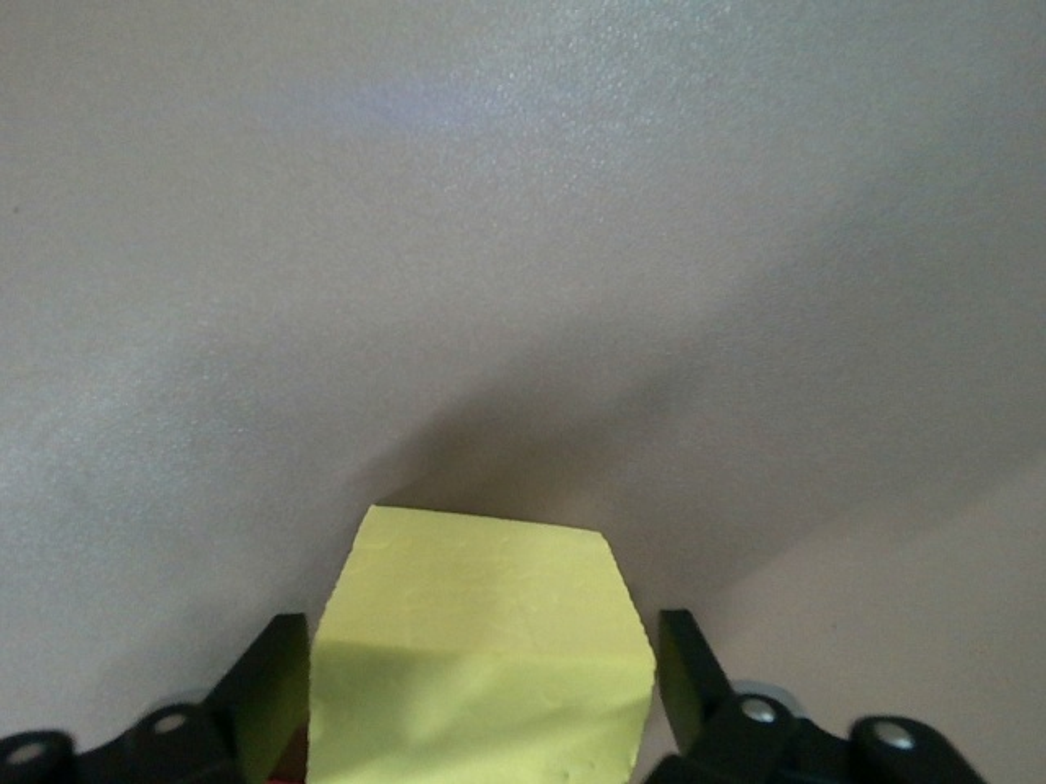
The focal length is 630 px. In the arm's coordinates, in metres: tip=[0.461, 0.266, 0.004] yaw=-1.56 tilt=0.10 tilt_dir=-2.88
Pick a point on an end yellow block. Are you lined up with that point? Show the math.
End yellow block: pixel (481, 649)
Where the gripper would land: (484, 624)
Offset right in the picture ~ 0.002 m
Offset up in the picture ~ 0.026 m, ignoring height (the point only appears below the landing spot because of the viewpoint)
Picture right, in the arm's axes = (cos(yaw), sin(yaw)) = (cos(-1.56), sin(-1.56)) = (0.011, -1.000)
Picture up, in the arm's axes = (-sin(yaw), cos(yaw)) = (1.000, 0.011)
Move = offset right * picture right + offset up * picture up = 0.002 * (0.011, -1.000) + 0.026 * (1.000, 0.011) = (0.026, -0.002) m
Target = tip + move = (0.461, 0.266) + (0.026, -0.002) = (0.487, 0.264) m
Distance to move = sqrt(0.026**2 + (-0.002)**2) = 0.026 m
Lined up (within 0.02 m)? 0.026 >= 0.02, so no
